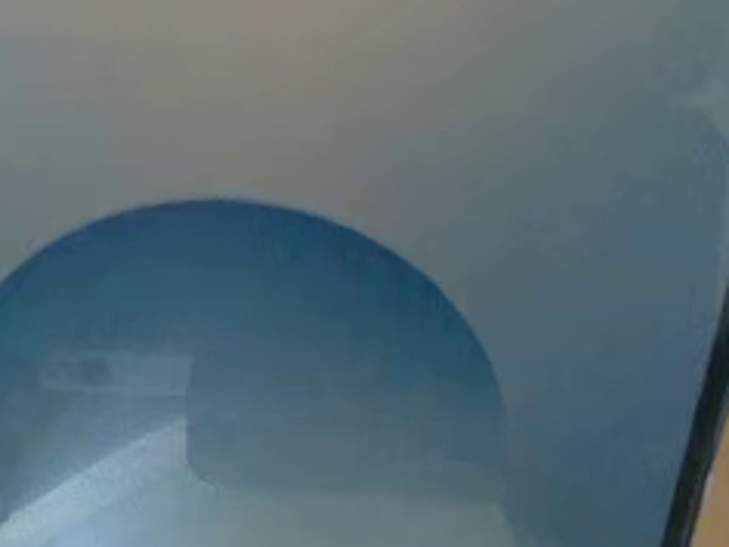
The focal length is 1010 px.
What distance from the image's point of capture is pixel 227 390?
0.078m

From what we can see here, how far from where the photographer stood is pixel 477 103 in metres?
0.070

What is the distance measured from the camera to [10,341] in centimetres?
7.4

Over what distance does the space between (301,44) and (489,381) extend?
0.030 m

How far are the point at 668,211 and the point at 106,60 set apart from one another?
0.041m

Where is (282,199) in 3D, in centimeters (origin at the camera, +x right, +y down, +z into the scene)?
(-0.6, -0.5, 7.1)

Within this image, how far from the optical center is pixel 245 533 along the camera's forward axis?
84 millimetres

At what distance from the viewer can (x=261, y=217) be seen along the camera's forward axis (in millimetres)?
72

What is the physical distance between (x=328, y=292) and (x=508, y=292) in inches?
0.52

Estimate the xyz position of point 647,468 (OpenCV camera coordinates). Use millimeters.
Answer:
(22, 15, 83)

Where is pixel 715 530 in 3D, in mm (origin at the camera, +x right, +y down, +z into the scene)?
(303, 224, 916)

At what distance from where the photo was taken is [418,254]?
0.074m

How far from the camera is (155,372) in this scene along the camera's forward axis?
7.7 centimetres

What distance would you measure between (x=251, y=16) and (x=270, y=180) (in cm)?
1.1

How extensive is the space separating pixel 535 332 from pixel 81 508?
0.129ft

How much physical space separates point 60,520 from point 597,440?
44 mm

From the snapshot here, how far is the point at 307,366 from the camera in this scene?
77mm

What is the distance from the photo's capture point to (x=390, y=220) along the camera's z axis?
2.86 inches
